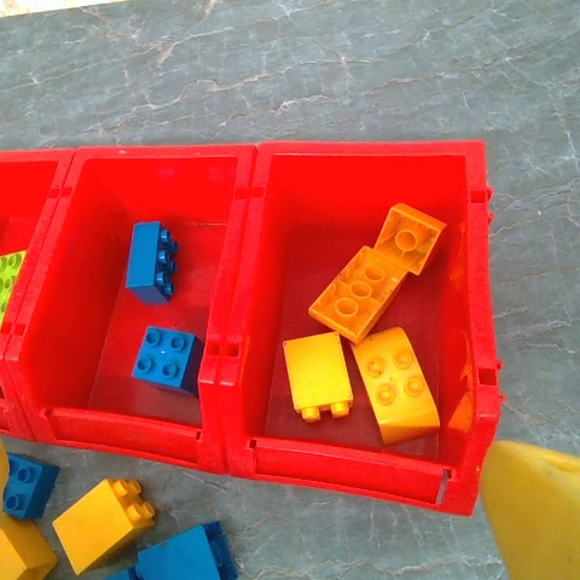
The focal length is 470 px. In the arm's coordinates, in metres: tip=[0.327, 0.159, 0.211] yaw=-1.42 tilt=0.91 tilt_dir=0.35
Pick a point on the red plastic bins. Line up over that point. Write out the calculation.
Red plastic bins: pixel (336, 464)
Going straight down, the gripper lands at: (325, 486)
Offset right in the picture ≈ 0.007 m
Offset up in the picture ≈ 0.010 m
Picture right, in the arm's axes = (cos(yaw), sin(yaw)) = (cos(-1.42), sin(-1.42)) = (0.150, -0.989)
Picture up, in the arm's axes = (-sin(yaw), cos(yaw)) = (0.989, 0.150)
Move = offset right · picture right + offset up · picture up = 0.007 · (0.150, -0.989) + 0.010 · (0.989, 0.150) = (0.011, -0.005) m
Target = tip + move = (0.327, 0.159) + (0.011, -0.005) = (0.338, 0.154) m
Distance to move = √(0.011² + (-0.005)²) = 0.012 m
Lined up to begin with (within 0.02 m)? 0.012 < 0.02, so yes
